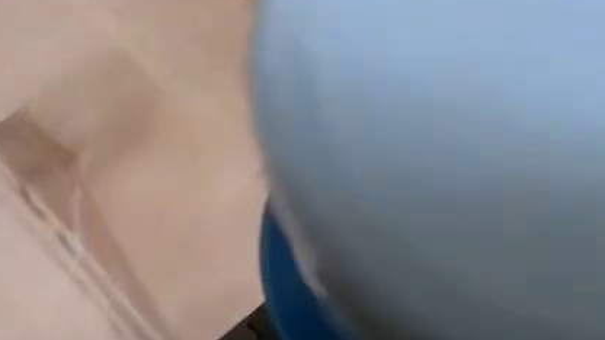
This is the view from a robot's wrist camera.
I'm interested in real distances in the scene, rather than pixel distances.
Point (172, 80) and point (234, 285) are 6 centimeters apart.
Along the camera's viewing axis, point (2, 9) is 16 centimeters out.
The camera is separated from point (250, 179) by 13 centimeters.
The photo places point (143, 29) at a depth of 15 centimeters.
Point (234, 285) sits 12 centimeters from the camera.
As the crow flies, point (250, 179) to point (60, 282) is 5 centimeters.
